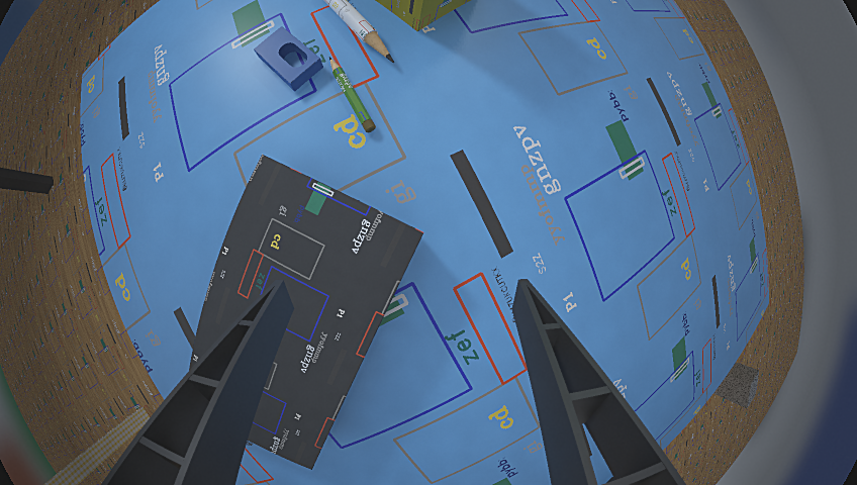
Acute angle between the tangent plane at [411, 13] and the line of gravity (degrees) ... 0
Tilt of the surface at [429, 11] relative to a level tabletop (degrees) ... 90
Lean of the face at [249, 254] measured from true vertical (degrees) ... 90
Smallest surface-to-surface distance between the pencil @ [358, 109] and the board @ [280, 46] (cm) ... 0.7
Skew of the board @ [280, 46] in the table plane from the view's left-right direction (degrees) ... 45
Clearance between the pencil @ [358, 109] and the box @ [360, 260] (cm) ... 5.6
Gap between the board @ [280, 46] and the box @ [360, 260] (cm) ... 7.2
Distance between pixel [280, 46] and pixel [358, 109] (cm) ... 10.3
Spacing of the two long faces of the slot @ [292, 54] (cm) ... 1.7
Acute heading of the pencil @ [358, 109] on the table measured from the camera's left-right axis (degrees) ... 60
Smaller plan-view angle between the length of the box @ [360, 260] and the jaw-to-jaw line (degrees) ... 63
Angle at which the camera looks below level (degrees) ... 82
